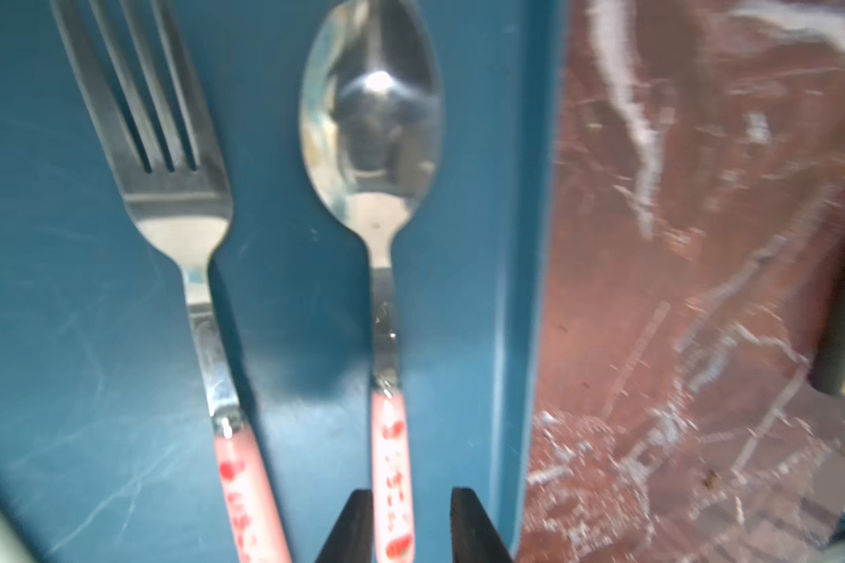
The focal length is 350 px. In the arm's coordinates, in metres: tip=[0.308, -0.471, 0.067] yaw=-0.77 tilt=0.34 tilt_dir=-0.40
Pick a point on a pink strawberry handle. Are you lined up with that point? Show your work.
Pink strawberry handle: at (391, 442)
Where the gripper would land: (389, 442)
Error right in the image ~ 0.001 m
Error up in the image ~ 0.000 m
Image right, in the arm's axes = (cos(yaw), sin(yaw)) = (cos(-0.77), sin(-0.77)) = (0.718, -0.696)
Image up, in the arm's axes = (-sin(yaw), cos(yaw)) = (0.696, 0.718)
Move = error right * image right + error up * image up = 0.001 * (0.718, -0.696) + 0.000 * (0.696, 0.718) = (0.001, -0.001) m
Goal = tip + move = (0.308, -0.471) + (0.001, -0.001) = (0.309, -0.472) m
Distance to move = sqrt(0.001**2 + (-0.001)**2) = 0.001 m
Lined up (within 0.02 m)? 0.001 < 0.02, so yes
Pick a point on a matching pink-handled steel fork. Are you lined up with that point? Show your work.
Matching pink-handled steel fork: at (201, 299)
Where the gripper would land: (389, 442)
Error right in the image ~ -0.048 m
Error up in the image ~ 0.051 m
Image right, in the arm's axes = (cos(yaw), sin(yaw)) = (cos(-0.77), sin(-0.77)) = (0.718, -0.696)
Image up, in the arm's axes = (-sin(yaw), cos(yaw)) = (0.696, 0.718)
Move = error right * image right + error up * image up = -0.048 * (0.718, -0.696) + 0.051 * (0.696, 0.718) = (0.001, 0.070) m
Goal = tip + move = (0.308, -0.471) + (0.001, 0.070) = (0.309, -0.401) m
Distance to move = sqrt(0.001**2 + 0.070**2) = 0.070 m
Lined up (within 0.02 m)? 0.070 >= 0.02, so no
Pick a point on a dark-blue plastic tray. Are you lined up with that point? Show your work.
Dark-blue plastic tray: at (25, 267)
Where the gripper would land: (389, 442)
Error right in the image ~ -0.084 m
Error up in the image ~ 0.061 m
Image right, in the arm's axes = (cos(yaw), sin(yaw)) = (cos(-0.77), sin(-0.77)) = (0.718, -0.696)
Image up, in the arm's axes = (-sin(yaw), cos(yaw)) = (0.696, 0.718)
Move = error right * image right + error up * image up = -0.084 * (0.718, -0.696) + 0.061 * (0.696, 0.718) = (-0.018, 0.102) m
Goal = tip + move = (0.308, -0.471) + (-0.018, 0.102) = (0.290, -0.369) m
Distance to move = sqrt((-0.018)**2 + 0.102**2) = 0.104 m
Lined up (within 0.02 m)? 0.104 >= 0.02, so no
